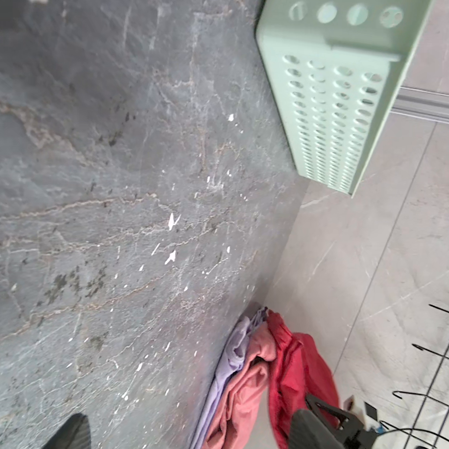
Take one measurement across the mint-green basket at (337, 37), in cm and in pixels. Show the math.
True span ≈ 8.2 cm
Opposite edges: (256, 37), (396, 93)
Span in pixels = √((396 - 256)² + (93 - 37)²) = 151 px
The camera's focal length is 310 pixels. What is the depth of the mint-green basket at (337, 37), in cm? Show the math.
Distance = focal length × true span / span in pixels = 310 × 8.2 / 151 = 16.8 cm
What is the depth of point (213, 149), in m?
0.191
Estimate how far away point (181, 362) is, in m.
0.288
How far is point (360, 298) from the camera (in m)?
0.640
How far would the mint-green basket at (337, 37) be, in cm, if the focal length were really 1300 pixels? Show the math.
Distance = focal length × true span / span in pixels = 1300 × 8.2 / 151 = 70.6 cm
